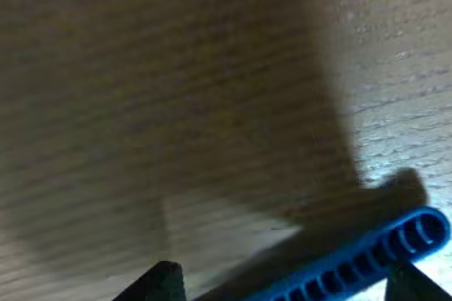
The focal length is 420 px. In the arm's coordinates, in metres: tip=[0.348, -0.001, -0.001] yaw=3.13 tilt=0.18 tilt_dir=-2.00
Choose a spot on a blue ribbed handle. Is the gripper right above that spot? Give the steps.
Blue ribbed handle: pixel (350, 269)
Where the gripper would land: (267, 253)
Offset right in the picture ≈ 0.020 m
Offset up in the picture ≈ -0.001 m
Picture right, in the arm's axes = (cos(yaw), sin(yaw)) = (cos(3.13), sin(3.13)) = (-1.000, 0.012)
Picture up, in the arm's axes = (-sin(yaw), cos(yaw)) = (-0.012, -1.000)
Move = offset right × picture right + offset up × picture up = 0.020 × (-1.000, 0.012) + (-0.001) × (-0.012, -1.000) = (-0.020, 0.001) m
New position = tip + move = (0.348, -0.001) + (-0.020, 0.001) = (0.328, 0.000) m
Distance to move = √((-0.020)² + 0.001²) = 0.02002 m
Lined up (within 0.02 m)? 0.02002 ≥ 0.02, so no
